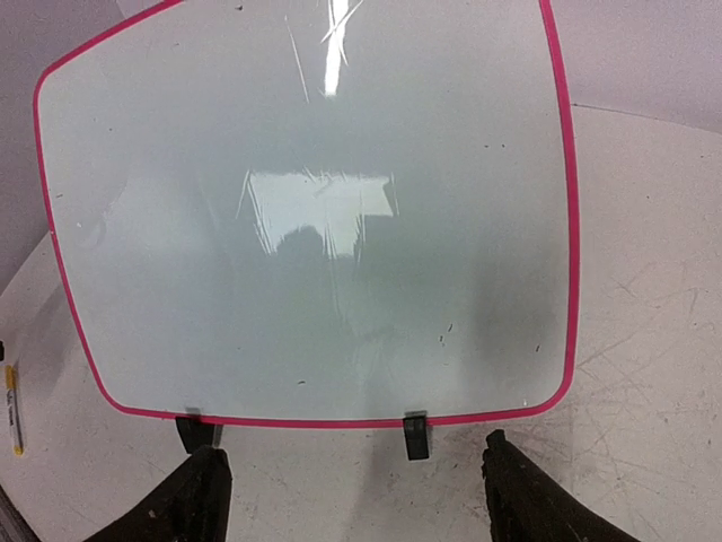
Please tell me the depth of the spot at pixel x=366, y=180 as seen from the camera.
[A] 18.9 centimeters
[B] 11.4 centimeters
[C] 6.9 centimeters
[A]

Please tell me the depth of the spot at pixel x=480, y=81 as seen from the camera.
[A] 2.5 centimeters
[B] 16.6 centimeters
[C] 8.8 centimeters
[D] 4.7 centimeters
[B]

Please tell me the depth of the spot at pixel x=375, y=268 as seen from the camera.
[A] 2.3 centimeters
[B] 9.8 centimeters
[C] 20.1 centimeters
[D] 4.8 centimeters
[C]

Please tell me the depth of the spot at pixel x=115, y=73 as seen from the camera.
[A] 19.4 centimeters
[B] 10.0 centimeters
[A]

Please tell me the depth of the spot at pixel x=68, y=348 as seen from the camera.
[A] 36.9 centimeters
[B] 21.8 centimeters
[A]

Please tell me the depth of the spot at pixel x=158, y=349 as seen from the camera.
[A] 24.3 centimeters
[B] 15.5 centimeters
[A]

